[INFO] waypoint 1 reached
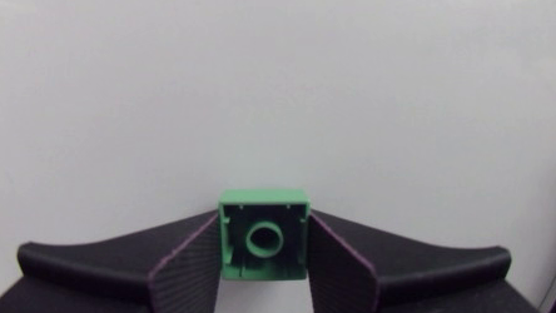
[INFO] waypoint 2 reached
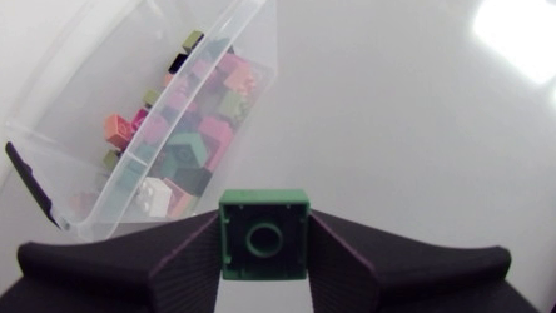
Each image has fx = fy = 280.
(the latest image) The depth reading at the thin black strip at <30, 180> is 0.151m.
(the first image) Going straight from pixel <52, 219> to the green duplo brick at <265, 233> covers 0.117m.
